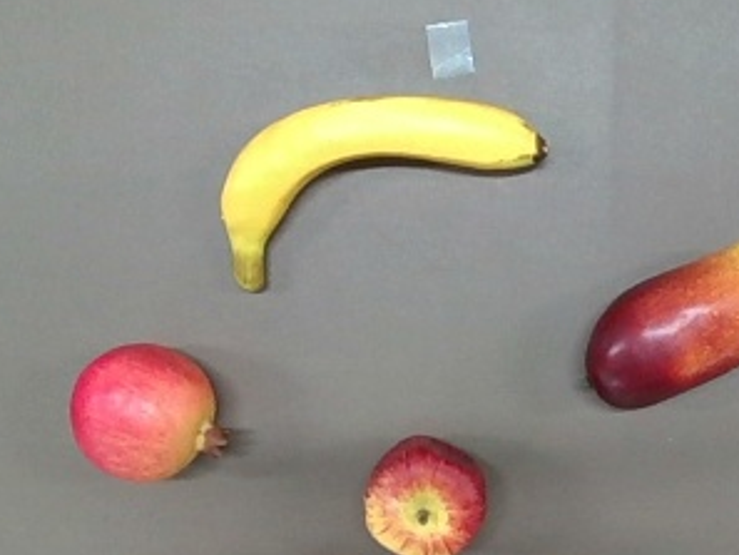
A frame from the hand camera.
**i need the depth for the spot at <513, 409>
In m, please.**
Looks like 0.566 m.

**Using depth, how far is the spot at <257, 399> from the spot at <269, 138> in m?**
approx 0.155 m

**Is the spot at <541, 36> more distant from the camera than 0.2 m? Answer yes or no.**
Yes

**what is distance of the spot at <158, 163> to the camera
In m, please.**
The spot at <158, 163> sits about 0.581 m away.

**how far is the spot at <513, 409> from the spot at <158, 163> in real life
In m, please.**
Around 0.253 m.

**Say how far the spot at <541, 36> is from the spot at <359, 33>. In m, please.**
Roughly 0.103 m in a straight line.

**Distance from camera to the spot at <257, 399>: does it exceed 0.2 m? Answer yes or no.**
Yes

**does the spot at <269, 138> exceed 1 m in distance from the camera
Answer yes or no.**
No

